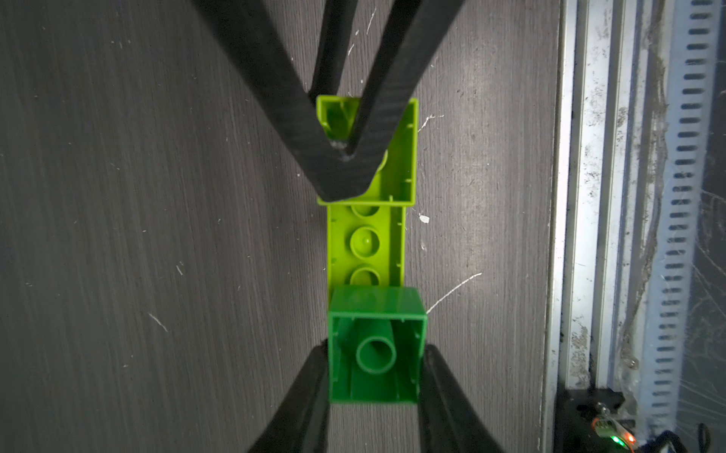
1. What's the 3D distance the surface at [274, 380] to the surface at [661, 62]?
about 0.435 m
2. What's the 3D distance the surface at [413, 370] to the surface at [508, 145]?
about 0.205 m
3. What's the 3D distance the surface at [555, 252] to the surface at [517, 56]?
about 0.165 m
